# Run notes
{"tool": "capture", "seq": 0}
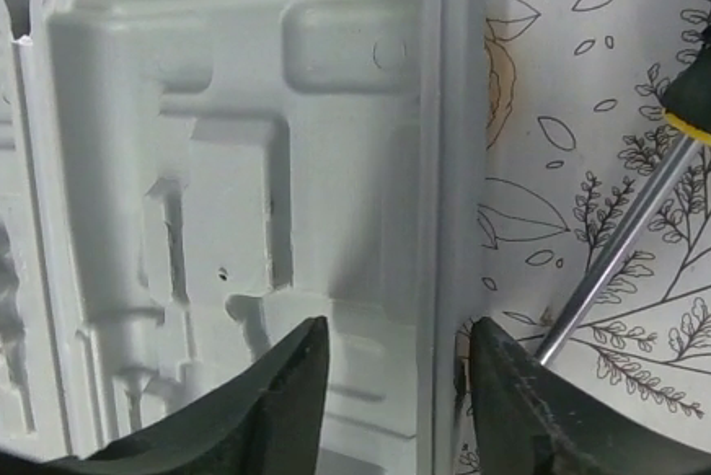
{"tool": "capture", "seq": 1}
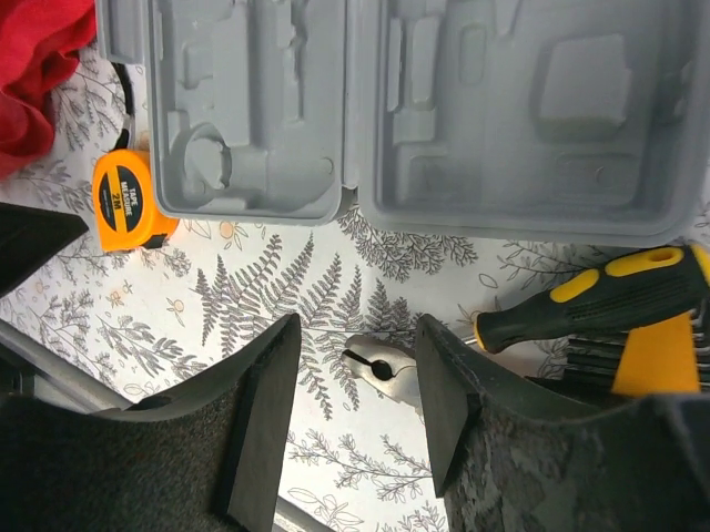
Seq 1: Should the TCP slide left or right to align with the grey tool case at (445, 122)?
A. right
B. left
A
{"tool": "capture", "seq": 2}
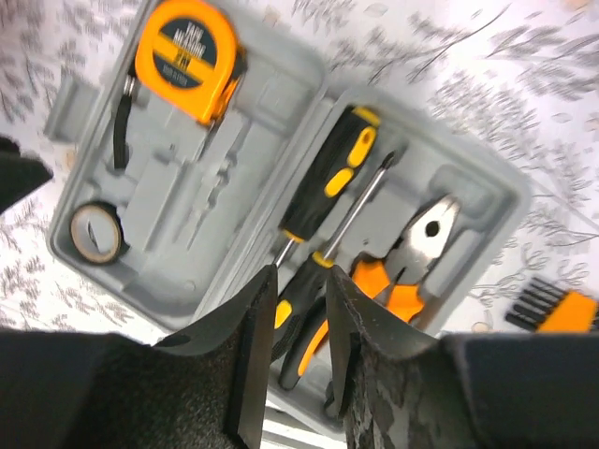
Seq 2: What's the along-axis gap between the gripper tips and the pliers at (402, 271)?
4 cm
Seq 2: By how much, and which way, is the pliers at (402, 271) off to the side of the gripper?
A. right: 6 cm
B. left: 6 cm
A
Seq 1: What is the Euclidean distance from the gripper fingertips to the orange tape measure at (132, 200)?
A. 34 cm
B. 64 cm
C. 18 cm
C
